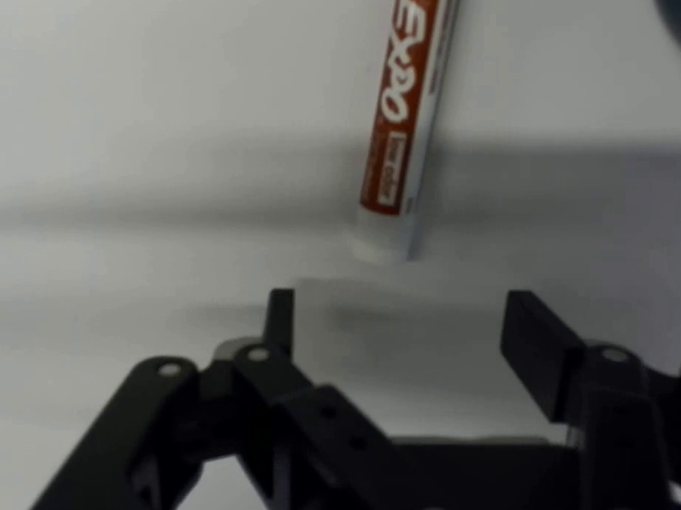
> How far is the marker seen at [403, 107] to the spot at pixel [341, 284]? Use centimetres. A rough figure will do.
6cm
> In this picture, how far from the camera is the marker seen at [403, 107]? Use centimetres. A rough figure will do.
16cm
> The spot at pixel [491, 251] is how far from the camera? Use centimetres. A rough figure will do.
19cm
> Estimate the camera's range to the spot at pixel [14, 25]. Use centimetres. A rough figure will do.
14cm
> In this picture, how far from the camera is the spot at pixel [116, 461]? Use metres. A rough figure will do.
0.09m
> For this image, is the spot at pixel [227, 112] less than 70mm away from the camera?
No
